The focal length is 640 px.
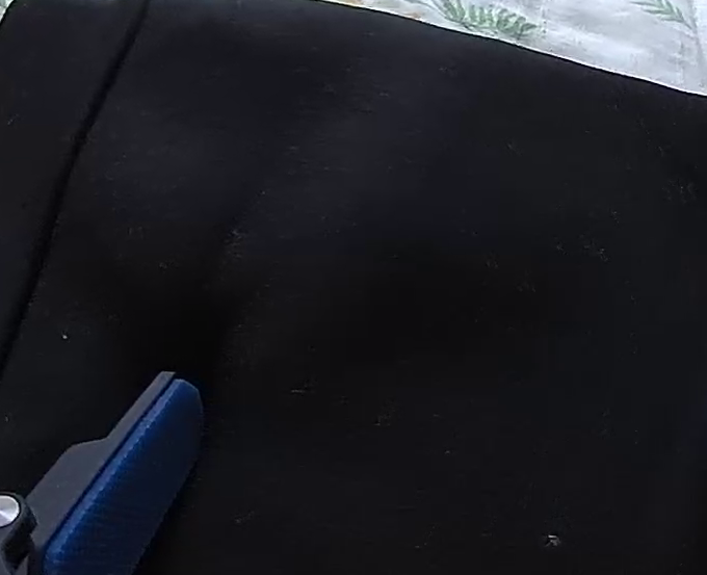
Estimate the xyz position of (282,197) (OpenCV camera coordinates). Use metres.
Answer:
(-0.015, -0.018, 0.132)

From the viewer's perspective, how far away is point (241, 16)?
0.505 feet

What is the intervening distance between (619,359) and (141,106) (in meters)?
0.119

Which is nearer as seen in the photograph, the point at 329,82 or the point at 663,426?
the point at 663,426

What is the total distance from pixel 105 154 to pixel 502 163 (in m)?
0.090

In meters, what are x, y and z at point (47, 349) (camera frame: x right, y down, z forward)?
(-0.060, 0.014, 0.116)

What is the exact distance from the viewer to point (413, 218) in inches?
5.12

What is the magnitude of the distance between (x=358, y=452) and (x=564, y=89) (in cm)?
10.9

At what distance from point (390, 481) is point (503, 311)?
0.132 feet

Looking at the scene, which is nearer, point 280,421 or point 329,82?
point 280,421

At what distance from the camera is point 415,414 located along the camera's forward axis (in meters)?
0.113

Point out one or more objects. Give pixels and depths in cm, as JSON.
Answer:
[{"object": "black pants", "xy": [466, 271], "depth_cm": 12.6}]

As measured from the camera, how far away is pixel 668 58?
21.7 centimetres

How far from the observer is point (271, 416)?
0.113 metres

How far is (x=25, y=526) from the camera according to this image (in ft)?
0.246

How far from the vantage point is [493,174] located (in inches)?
5.45

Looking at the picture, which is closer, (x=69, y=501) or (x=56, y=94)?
(x=69, y=501)

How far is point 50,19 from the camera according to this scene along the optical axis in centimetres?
14.6
